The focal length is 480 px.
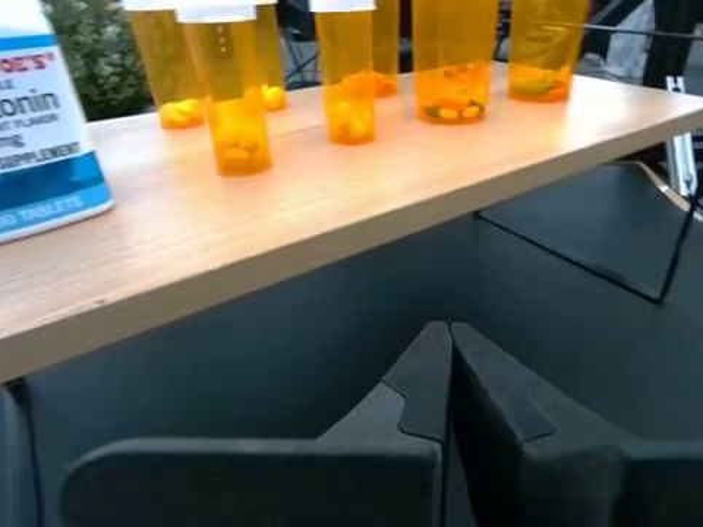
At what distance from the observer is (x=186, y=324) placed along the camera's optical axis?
14.10 inches

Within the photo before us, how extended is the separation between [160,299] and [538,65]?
249mm

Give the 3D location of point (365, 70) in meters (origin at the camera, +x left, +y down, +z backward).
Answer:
(-0.007, -0.084, -0.208)

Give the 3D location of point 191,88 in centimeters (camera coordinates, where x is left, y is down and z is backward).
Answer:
(8.2, -9.1, -25.5)

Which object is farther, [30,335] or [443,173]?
[443,173]

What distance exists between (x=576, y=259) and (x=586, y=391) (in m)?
0.154

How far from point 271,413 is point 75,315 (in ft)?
0.578

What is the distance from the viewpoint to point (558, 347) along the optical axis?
30.6 cm

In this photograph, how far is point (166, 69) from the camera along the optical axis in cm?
24.5

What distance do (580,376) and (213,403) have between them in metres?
0.225

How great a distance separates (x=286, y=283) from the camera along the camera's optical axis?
39.6cm

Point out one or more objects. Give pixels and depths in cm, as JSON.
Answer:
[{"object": "white bottle", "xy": [2, 133], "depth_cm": 14.3}]

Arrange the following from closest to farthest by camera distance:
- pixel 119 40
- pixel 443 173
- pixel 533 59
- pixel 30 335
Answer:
pixel 30 335, pixel 443 173, pixel 533 59, pixel 119 40

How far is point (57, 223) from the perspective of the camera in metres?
0.161

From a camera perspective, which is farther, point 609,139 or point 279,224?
point 609,139

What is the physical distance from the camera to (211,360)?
32.3 cm

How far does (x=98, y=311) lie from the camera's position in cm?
12.5

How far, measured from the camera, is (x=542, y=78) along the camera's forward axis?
27.4 cm
